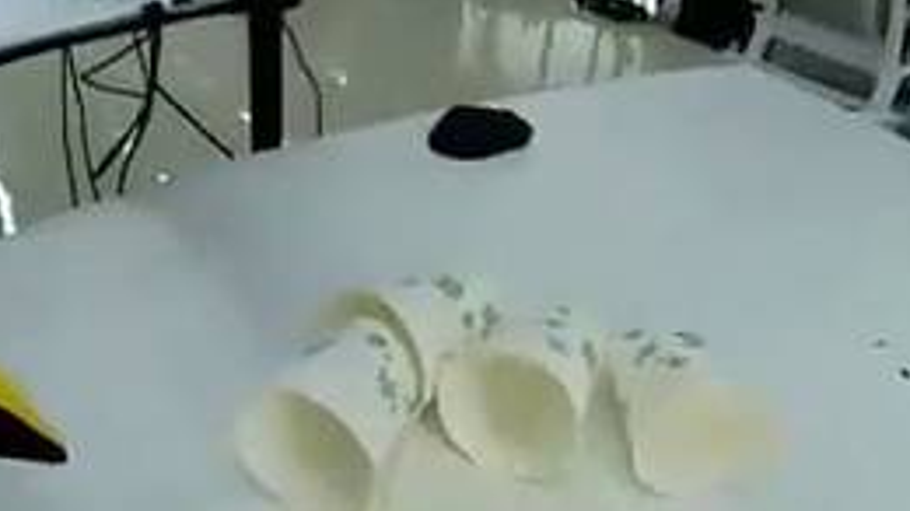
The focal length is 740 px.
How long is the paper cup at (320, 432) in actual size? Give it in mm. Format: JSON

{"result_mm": 92}

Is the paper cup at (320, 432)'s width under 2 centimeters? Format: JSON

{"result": false}

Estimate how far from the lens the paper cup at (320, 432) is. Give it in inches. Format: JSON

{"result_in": 12.2}

